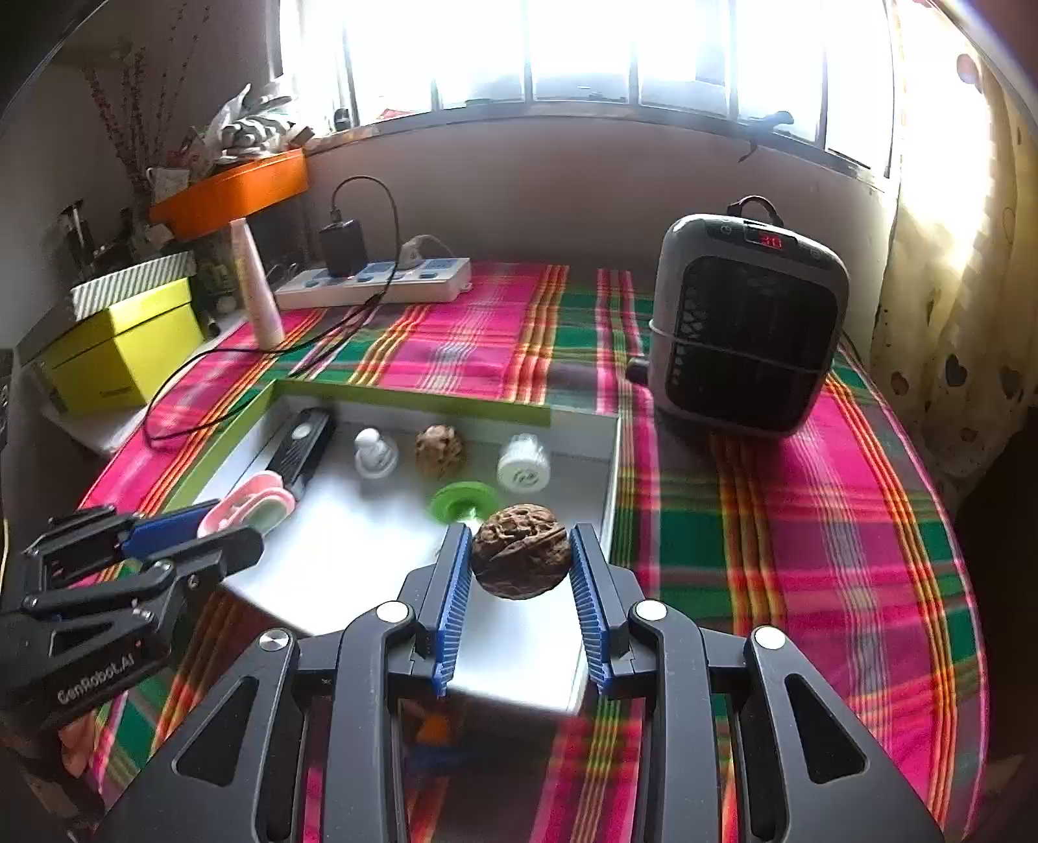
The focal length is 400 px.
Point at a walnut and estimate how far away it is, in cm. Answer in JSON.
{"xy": [520, 548], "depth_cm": 10.7}
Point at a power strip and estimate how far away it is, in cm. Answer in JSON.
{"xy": [438, 279], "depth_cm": 38.6}
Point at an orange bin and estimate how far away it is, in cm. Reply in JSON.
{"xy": [228, 189], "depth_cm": 35.0}
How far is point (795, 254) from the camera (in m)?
0.155
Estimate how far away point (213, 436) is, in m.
0.265
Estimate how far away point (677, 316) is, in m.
0.201
